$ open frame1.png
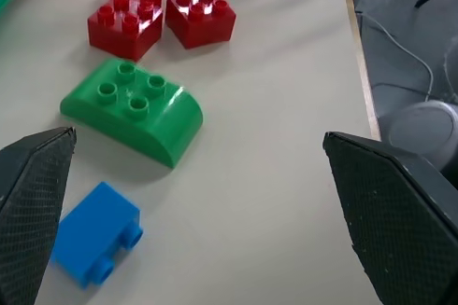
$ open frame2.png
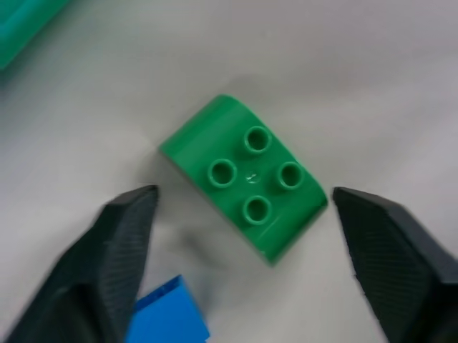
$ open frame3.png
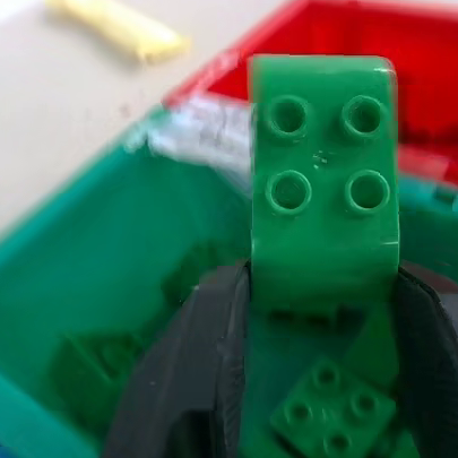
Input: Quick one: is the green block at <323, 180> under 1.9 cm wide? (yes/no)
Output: no
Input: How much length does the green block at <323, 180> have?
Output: approx. 5.3 cm
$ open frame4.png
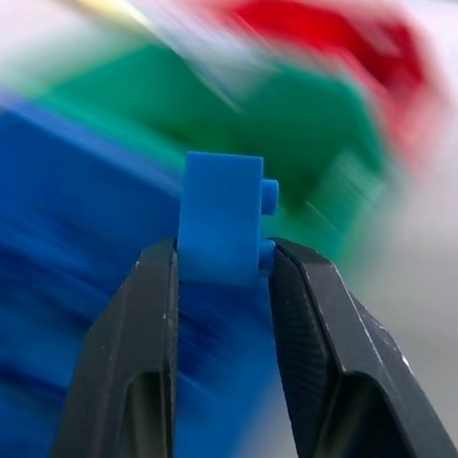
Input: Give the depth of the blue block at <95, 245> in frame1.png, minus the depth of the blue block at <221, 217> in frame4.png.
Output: 3.6 cm
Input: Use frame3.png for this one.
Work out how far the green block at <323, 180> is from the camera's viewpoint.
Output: approx. 9.3 cm
